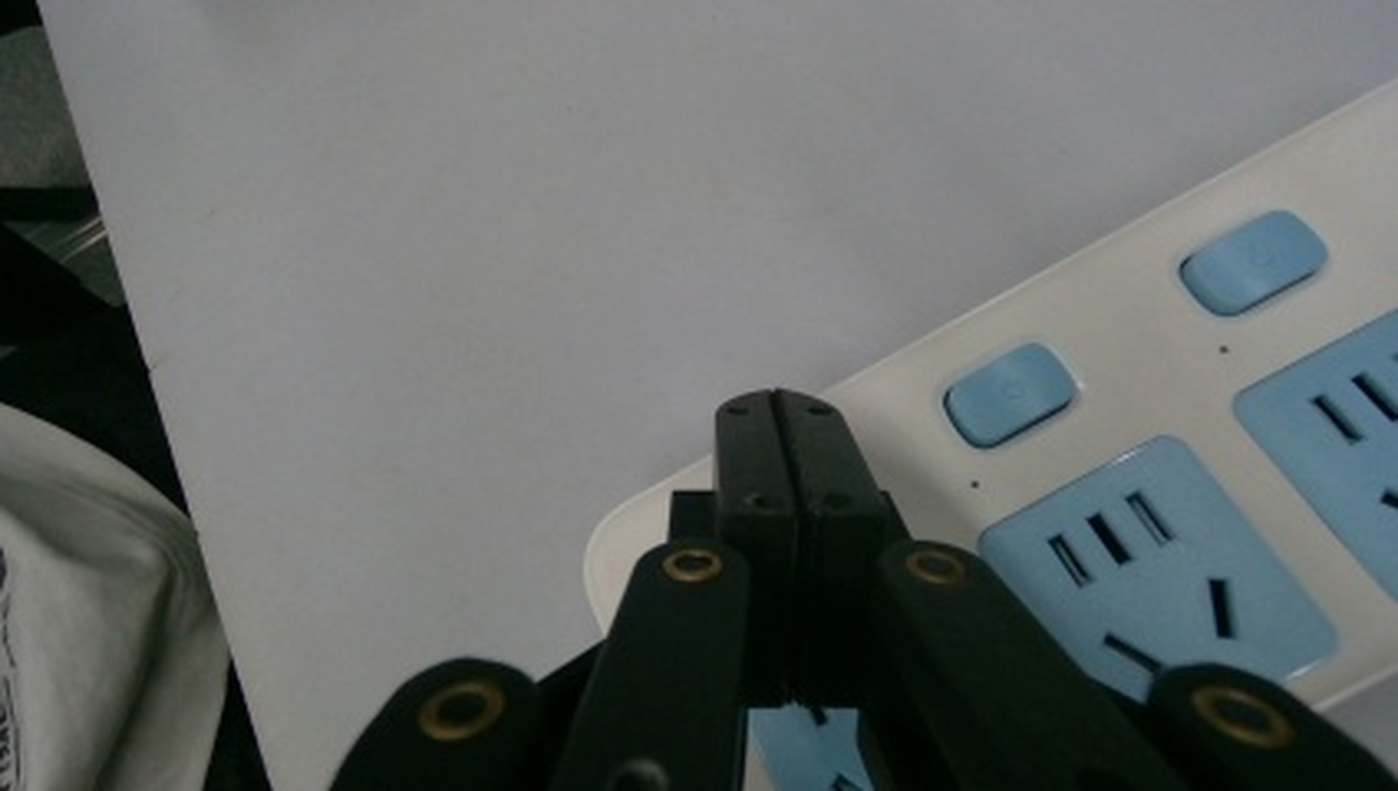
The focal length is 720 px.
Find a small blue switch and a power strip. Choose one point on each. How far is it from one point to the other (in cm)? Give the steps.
Small blue switch: pixel (1010, 393), depth ~ 11.0 cm
Power strip: pixel (1155, 410), depth ~ 10.5 cm
Gap across the image ~ 2.0 cm
Depth gap = 11.0 - 10.5 = 0.5 cm
Total distance = sqrt(gap across the image**2 + depth gap**2) = sqrt(2.0**2 + 0.5**2) = 2.1 cm
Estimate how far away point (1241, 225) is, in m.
0.111
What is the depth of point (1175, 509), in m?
0.101
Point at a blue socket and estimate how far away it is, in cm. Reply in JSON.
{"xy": [1155, 571], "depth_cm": 9.9}
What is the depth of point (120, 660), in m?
0.244
